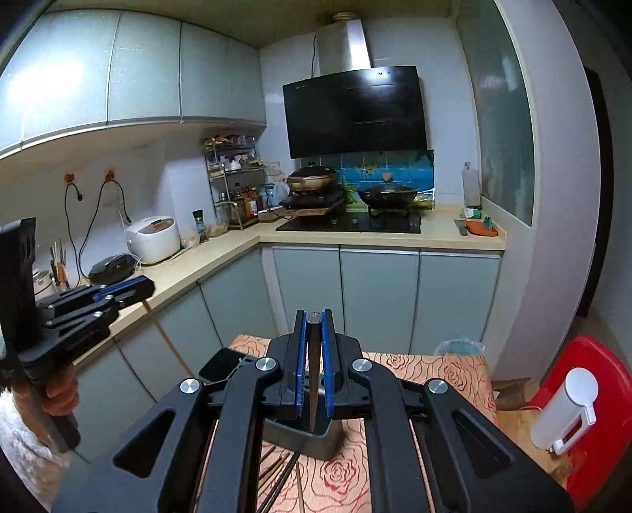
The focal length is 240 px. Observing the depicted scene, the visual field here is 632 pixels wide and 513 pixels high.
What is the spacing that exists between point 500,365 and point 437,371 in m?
0.577

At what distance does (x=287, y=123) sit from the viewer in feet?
4.556

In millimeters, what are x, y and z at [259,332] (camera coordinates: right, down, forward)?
(-310, 420, 1322)

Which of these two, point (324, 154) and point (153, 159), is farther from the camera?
point (324, 154)

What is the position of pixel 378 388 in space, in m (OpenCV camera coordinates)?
(0.020, 0.040, 0.066)

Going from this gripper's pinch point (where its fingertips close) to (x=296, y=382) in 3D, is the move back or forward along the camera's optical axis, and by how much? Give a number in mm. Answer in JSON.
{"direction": "back", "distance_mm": 56}

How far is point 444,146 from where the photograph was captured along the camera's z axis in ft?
3.908

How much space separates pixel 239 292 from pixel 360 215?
772 millimetres

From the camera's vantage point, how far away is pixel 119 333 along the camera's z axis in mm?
575

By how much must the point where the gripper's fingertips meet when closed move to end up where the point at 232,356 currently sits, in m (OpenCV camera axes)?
(-0.139, 0.130, 0.246)

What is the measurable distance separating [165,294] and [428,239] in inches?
41.18

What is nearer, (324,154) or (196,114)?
(196,114)

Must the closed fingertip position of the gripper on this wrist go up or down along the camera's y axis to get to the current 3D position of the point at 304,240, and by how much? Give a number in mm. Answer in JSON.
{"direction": "up", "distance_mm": 124}

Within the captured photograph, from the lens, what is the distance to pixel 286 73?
134.4 cm

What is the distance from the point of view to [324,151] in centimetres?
138.8

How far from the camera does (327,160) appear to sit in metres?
1.518

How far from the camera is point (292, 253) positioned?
122.6 centimetres

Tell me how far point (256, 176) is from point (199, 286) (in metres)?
1.016

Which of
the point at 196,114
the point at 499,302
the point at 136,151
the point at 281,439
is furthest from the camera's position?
the point at 136,151

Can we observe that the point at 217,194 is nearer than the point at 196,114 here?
No

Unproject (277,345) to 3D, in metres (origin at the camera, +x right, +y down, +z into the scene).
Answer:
(-0.015, 0.035, 0.094)

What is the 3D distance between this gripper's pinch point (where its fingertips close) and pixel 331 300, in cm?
113.7

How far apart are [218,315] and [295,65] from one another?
64.84 inches

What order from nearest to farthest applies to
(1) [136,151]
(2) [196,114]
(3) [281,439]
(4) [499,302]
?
1. (3) [281,439]
2. (4) [499,302]
3. (2) [196,114]
4. (1) [136,151]

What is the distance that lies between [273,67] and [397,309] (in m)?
1.802

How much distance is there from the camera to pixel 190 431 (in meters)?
0.049

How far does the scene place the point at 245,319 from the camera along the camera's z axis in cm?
120.6
